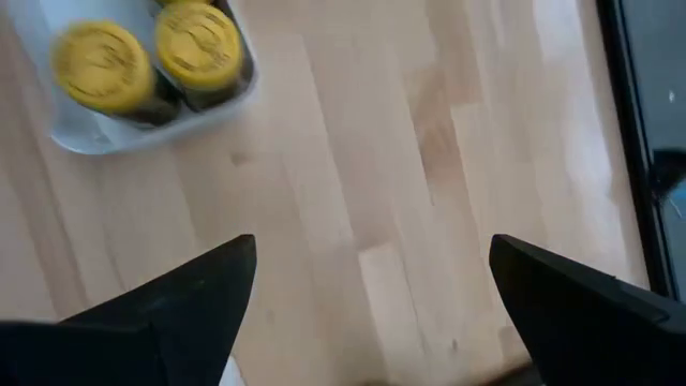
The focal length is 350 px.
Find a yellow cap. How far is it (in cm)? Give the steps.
Position in the image: (198, 38)
Edges: (157, 46), (241, 46)
Apparent size = 241 − 157 = 84 px
Actual size ≈ 4.7 cm
Depth = focal length × actual size / apparent size = 350 × 4.7 / 84 = 19.6 cm
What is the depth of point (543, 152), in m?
0.412
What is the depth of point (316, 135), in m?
0.339
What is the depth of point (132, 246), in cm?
29.8
